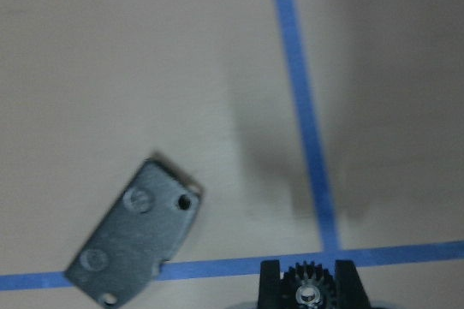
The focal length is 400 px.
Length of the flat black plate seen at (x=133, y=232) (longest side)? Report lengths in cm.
Around 9 cm.
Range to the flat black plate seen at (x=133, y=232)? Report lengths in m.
Around 0.22 m.
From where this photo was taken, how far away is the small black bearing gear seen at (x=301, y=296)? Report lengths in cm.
Around 15 cm.
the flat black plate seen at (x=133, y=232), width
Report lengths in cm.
Around 4 cm.
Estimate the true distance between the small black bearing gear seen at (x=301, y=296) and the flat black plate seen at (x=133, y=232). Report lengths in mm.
Around 111 mm.
